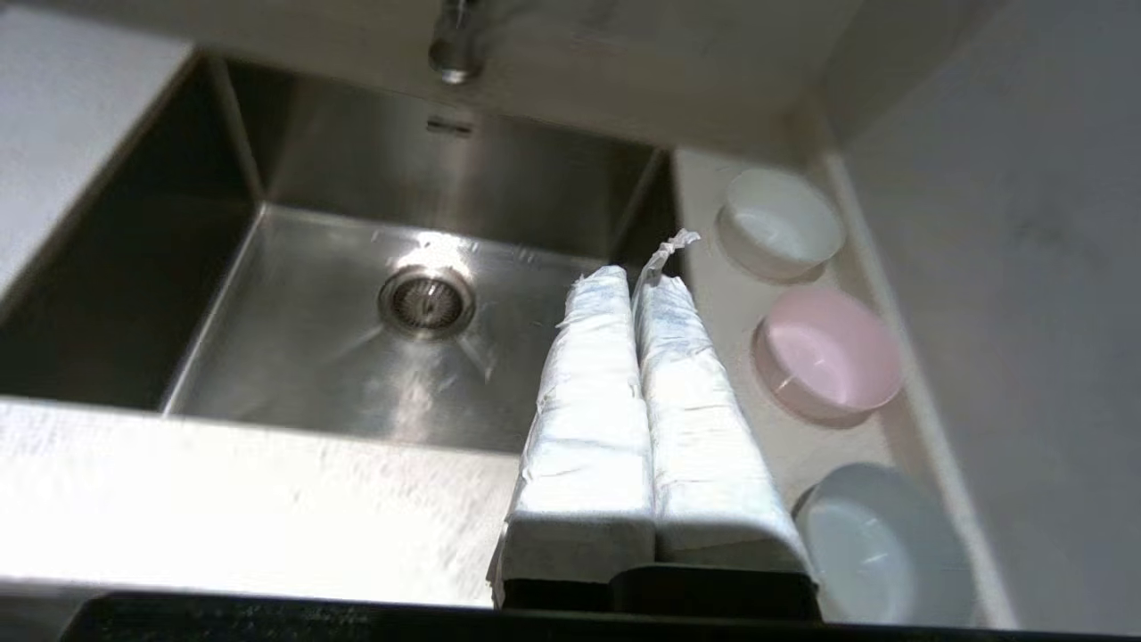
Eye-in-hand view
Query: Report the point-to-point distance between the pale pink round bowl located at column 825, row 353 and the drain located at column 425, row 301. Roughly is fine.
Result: 46 cm
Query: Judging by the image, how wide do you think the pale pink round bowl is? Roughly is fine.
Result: 12 cm
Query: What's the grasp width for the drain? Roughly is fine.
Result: 12 cm
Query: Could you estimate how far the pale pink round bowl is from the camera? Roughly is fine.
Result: 51 cm
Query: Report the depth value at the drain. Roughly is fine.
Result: 71 cm
